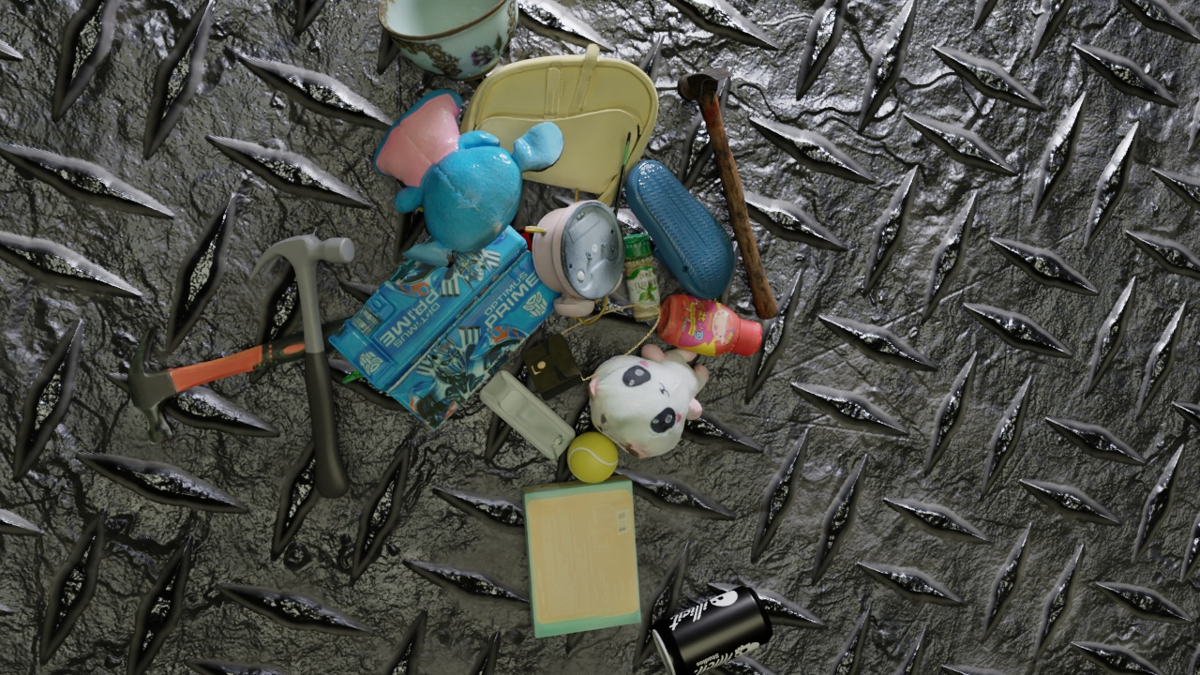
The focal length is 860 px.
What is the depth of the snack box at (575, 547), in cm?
112.0
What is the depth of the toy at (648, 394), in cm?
109.9
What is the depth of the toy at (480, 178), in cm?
96.2
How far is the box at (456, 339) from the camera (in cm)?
101.8
